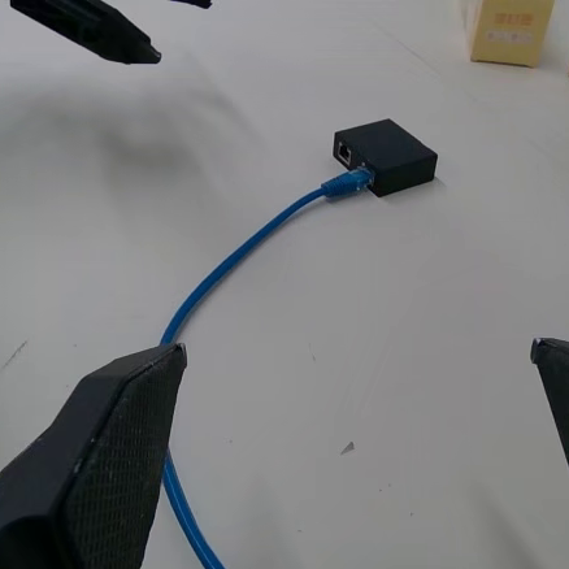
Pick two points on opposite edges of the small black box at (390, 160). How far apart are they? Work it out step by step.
True size ≈ 5.7 cm
Endpoints: (355, 128), (417, 185)
Size in the image = √((417 − 355)² + (185 − 128)²) = 84 px
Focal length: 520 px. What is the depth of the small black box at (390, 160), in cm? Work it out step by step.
Depth = focal length × true size ÷ size in the image = 520 × 5.7 ÷ 84 = 35.3 cm
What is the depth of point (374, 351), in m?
0.237
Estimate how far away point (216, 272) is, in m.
0.261
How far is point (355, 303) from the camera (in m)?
0.255
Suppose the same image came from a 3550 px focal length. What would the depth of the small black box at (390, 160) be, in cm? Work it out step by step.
Depth = focal length × true size ÷ size in the image = 3550 × 5.7 ÷ 84 = 240.9 cm
